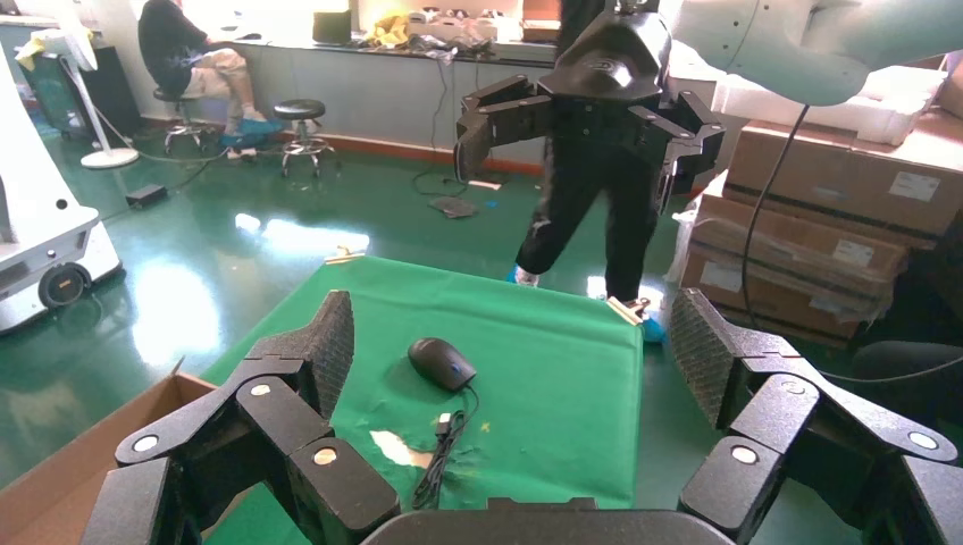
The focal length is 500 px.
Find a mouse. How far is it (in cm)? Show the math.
Location: (441, 361)
Edges: (416, 341), (466, 386)
Apparent span = sqrt((466 - 416)**2 + (386 - 341)**2) = 67 px
Physical span ~ 10.1 cm
Distance from the camera = focal length * physical span / apparent span = 500 * 10.1 / 67 = 75.4 cm
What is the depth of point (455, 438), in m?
0.64
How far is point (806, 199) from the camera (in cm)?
159.9
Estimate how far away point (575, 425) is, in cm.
66.2
